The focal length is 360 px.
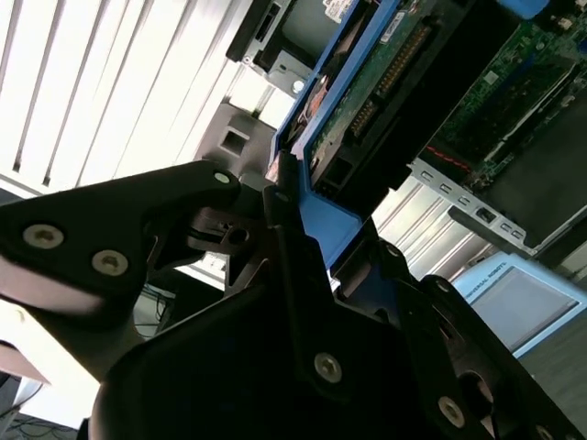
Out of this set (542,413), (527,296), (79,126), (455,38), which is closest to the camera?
(542,413)

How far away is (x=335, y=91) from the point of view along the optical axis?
15.3 centimetres

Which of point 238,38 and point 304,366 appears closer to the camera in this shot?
point 304,366

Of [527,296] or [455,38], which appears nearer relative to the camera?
[455,38]

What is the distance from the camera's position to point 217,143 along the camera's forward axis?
0.47 metres

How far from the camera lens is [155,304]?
1.51 meters

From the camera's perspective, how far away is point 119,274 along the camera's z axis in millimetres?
67

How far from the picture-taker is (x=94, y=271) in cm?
6.5

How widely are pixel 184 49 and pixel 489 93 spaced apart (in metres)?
0.36

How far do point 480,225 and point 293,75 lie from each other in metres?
0.24

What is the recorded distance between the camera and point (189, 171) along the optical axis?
0.10 metres

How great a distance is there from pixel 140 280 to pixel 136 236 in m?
0.01

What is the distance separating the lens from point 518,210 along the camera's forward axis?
0.41 meters

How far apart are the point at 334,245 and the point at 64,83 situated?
449 mm

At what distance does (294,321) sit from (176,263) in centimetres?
4.5

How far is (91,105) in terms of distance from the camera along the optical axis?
1.462 feet

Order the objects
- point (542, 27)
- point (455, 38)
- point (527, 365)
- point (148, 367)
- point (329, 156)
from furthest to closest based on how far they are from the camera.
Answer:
point (527, 365) → point (542, 27) → point (329, 156) → point (455, 38) → point (148, 367)

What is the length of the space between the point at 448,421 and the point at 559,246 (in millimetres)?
358

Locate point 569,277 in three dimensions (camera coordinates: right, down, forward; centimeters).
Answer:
(44.9, 9.7, 58.2)

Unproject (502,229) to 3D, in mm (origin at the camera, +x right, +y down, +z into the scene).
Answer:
(194, 11, 333)

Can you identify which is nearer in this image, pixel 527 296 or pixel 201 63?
pixel 201 63

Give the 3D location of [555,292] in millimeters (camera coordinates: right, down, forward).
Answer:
(412, 118, 563)

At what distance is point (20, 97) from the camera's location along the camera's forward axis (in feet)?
1.45
